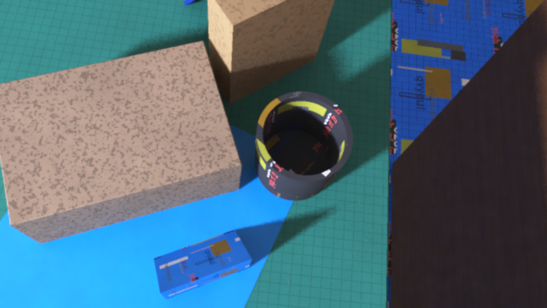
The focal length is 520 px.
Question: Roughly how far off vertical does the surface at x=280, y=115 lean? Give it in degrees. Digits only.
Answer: 3

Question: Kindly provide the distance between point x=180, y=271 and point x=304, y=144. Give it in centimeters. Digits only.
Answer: 16.3

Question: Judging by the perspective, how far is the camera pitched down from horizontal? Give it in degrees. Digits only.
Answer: 68

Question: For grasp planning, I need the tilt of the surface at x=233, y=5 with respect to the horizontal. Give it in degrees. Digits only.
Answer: 0

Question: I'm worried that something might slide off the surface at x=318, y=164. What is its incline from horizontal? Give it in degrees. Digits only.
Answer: 0

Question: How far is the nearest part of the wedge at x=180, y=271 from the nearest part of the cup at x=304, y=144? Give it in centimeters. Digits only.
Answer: 4.7

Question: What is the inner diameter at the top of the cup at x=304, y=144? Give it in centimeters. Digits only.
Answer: 6.8

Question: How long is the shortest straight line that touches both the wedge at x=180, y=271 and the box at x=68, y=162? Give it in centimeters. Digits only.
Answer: 3.3

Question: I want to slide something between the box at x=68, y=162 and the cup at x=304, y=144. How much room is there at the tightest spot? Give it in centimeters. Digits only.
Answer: 1.7

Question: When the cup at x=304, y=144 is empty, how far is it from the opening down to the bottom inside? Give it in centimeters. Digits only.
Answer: 6.3

